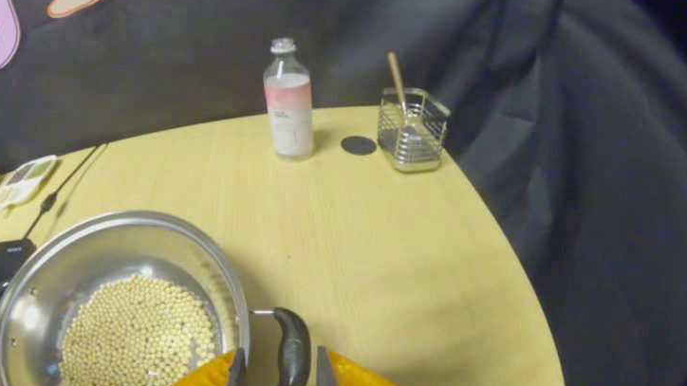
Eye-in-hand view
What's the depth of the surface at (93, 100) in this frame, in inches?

Approx. 16.4 inches.

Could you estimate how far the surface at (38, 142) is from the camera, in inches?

Approx. 16.3 inches.

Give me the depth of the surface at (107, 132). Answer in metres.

Approx. 0.491 metres.

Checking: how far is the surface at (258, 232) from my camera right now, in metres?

Approx. 0.362 metres.

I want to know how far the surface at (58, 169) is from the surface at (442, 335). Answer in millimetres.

Approx. 785 millimetres.

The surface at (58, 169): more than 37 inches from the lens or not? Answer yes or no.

No.

